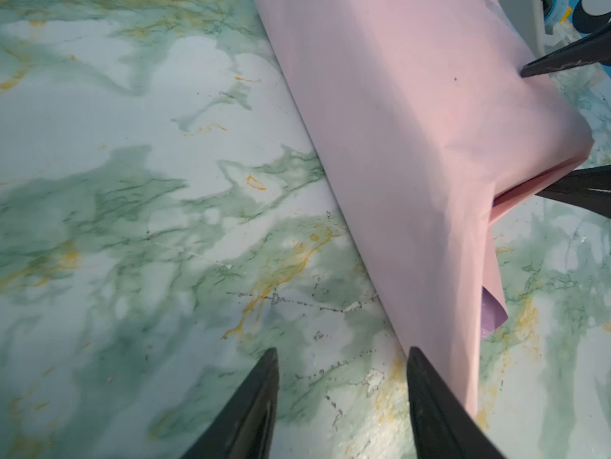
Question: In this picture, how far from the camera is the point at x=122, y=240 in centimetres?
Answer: around 12.9 centimetres

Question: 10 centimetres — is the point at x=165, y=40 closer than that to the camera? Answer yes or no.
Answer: no

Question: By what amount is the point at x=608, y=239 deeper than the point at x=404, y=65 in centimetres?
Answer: around 12.6 centimetres

